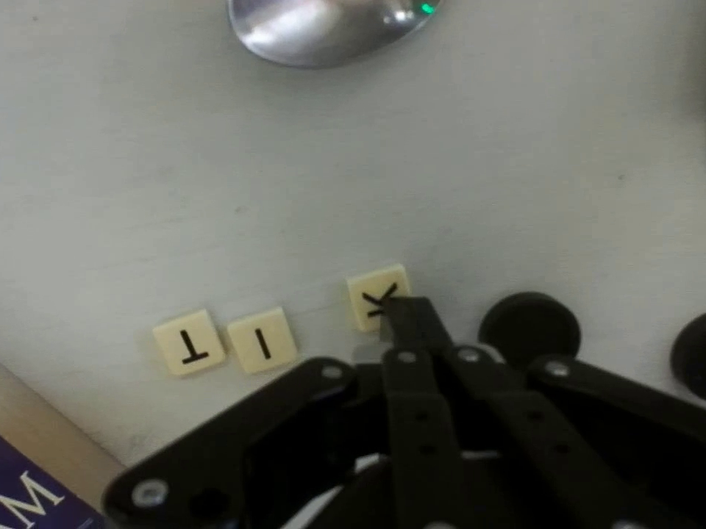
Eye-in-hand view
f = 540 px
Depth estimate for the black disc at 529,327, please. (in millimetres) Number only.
176
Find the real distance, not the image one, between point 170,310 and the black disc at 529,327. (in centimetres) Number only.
11.5
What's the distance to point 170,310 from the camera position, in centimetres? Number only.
16.9
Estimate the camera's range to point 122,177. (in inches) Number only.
6.1
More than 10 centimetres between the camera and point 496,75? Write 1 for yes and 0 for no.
1
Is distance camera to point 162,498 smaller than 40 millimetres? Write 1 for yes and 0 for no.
0
